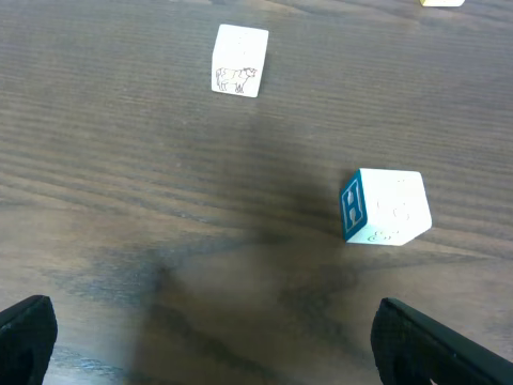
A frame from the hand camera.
the cow drawing relative to the jaws, all three axes please
Use mm. No need to be exact.
=> 11 millimetres right, 43 millimetres up, 153 millimetres forward
The blue-sided cube at 352,197, relative to the gripper: left side or right side?
=> Right
What's the distance to the blue-sided cube at 352,197 from the camera position (mm)? No need to be exact.
=> 179 millimetres
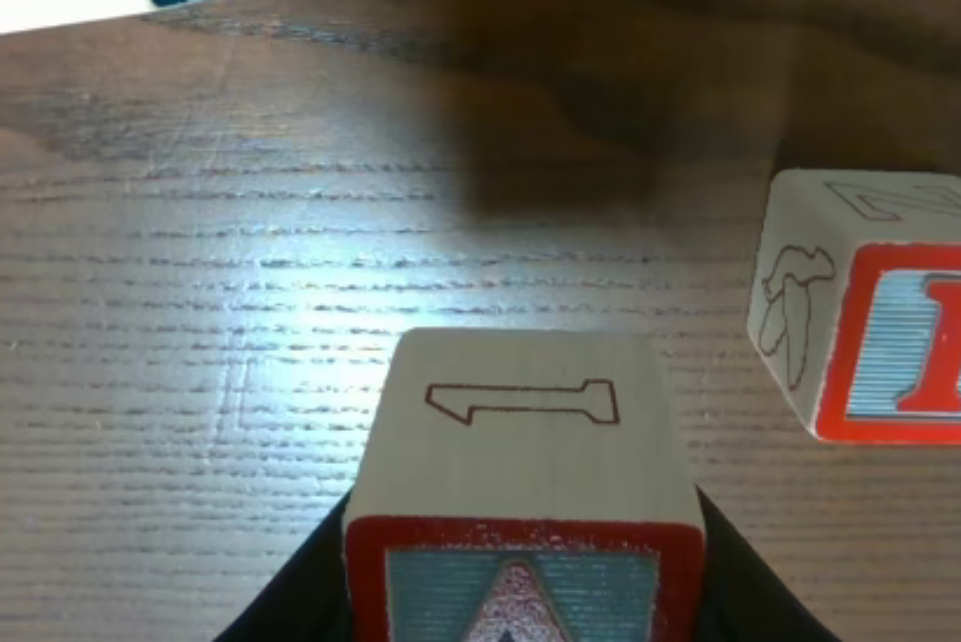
the cube at 917,281 relative to the jaws, all three axes please
Use mm. No need to be exact.
=> 51 millimetres right, 29 millimetres up, 13 millimetres forward
